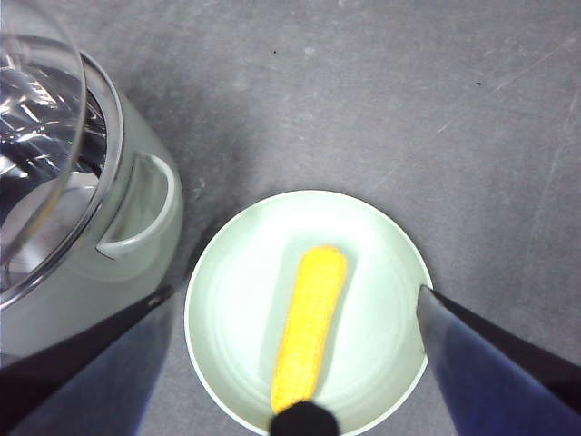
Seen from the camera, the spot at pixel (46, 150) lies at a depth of 39 centimeters.
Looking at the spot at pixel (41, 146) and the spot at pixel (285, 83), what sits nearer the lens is the spot at pixel (41, 146).
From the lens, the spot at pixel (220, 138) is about 43 centimeters away.
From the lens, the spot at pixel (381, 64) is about 46 centimeters away.
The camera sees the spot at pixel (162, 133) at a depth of 44 centimeters.
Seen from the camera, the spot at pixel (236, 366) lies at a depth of 33 centimeters.
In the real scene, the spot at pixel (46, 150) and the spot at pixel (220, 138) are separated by 16 centimeters, point to point.
